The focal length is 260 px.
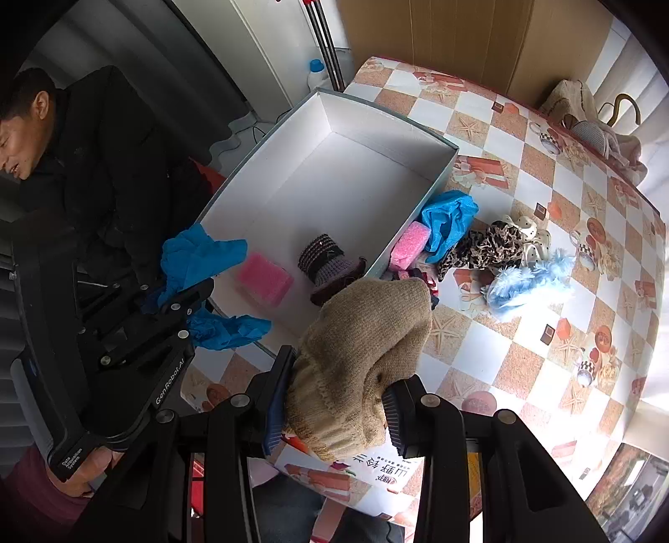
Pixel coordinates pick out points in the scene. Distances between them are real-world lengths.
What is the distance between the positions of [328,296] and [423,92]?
0.390 meters

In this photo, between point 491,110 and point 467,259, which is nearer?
point 467,259

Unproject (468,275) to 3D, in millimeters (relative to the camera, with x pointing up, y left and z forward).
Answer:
(13, -166, 296)

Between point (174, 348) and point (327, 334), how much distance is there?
0.304ft

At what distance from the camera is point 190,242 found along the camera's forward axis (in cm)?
18.2

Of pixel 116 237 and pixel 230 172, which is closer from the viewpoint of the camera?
pixel 116 237

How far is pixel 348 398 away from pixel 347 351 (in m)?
0.017

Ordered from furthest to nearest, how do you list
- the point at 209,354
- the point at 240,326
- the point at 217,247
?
the point at 209,354, the point at 240,326, the point at 217,247

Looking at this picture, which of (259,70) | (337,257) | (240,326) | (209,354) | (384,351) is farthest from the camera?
(259,70)

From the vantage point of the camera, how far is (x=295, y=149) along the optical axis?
33.0 cm

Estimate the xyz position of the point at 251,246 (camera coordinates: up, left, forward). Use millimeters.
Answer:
(57, 124, 358)

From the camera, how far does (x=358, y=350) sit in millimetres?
87

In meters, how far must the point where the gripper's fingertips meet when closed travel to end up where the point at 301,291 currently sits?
0.210

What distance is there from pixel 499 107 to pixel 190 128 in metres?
1.117

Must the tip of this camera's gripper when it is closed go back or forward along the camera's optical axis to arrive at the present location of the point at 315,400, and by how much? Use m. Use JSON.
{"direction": "back", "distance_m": 0.041}

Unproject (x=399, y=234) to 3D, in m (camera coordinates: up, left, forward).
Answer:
(0.047, -0.057, 0.231)

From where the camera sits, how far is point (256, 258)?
1.084 ft

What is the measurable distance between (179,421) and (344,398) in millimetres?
58

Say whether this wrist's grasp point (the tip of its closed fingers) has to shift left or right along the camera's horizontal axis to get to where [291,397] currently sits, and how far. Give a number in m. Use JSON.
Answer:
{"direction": "left", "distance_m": 0.019}

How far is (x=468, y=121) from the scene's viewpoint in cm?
32.0

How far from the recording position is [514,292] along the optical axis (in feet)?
0.763

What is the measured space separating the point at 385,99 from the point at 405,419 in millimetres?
463

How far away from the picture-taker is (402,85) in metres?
0.349

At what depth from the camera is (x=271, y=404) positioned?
0.077m

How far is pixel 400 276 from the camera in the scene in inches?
10.51

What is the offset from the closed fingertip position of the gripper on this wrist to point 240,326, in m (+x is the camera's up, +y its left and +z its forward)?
(0.004, 0.078, 0.063)

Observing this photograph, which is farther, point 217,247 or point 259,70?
point 259,70
